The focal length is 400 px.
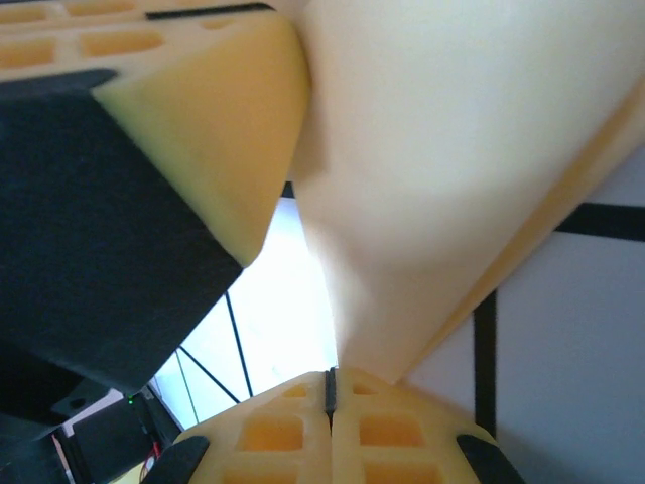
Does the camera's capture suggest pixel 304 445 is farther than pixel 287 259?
No

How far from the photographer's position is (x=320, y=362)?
0.350 feet

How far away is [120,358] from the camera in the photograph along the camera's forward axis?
64mm

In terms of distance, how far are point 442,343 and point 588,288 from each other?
27mm

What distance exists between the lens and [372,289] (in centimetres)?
7.7

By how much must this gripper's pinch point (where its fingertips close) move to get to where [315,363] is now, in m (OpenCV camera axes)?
(-0.004, -0.002, 0.016)

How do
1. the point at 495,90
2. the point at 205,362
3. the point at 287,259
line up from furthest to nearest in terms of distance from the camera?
the point at 205,362 > the point at 287,259 > the point at 495,90

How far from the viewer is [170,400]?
0.311m

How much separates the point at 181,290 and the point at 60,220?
0.021 m

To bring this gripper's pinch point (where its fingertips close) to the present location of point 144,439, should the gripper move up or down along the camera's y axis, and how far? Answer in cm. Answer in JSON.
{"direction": "down", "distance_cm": 14.2}

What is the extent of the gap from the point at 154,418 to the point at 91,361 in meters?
0.355

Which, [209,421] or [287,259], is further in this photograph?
[287,259]

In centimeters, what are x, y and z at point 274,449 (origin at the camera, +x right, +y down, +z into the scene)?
(-0.9, 3.7, 7.2)

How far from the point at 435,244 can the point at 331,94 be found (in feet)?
0.100

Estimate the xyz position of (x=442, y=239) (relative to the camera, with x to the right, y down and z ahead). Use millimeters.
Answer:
(18, -1, 60)

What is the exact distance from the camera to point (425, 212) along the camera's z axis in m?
0.061

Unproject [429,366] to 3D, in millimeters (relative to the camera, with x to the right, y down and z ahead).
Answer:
(20, 23, 75)

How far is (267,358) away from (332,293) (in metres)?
0.058

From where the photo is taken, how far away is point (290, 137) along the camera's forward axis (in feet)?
0.225

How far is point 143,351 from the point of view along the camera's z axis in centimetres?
6.5

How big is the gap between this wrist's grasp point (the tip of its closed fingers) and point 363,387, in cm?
1.6

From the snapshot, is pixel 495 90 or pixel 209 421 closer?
pixel 495 90

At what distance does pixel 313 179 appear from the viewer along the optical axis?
7.9 centimetres

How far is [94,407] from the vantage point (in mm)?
360

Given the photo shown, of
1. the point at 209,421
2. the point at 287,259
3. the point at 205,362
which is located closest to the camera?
the point at 209,421

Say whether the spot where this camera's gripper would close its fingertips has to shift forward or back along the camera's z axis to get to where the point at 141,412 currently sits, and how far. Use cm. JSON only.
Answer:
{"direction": "forward", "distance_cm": 27.2}

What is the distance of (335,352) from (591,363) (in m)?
0.058
